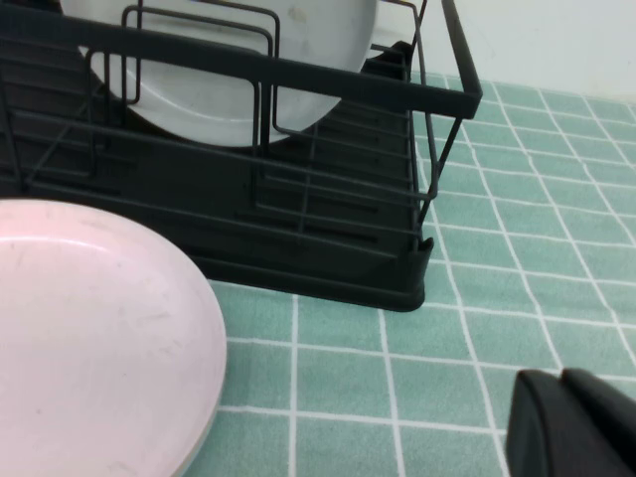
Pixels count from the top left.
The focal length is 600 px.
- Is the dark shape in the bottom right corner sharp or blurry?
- Blurry
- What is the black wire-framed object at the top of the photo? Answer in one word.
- Rack
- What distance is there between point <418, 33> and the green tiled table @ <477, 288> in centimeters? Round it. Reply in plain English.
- I get 24 cm.
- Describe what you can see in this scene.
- A black dish rack holding a white plate stands on a green surface marked with a grid of pale lines. A pale pinkish plate lies in front of it on the left. Part of a dark gripper shows in the bottom right corner.
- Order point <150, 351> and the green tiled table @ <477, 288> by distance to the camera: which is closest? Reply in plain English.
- I'd say point <150, 351>.
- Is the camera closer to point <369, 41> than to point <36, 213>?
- no
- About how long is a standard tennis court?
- A standard tennis court is about 23.8 metres (78 feet) long.
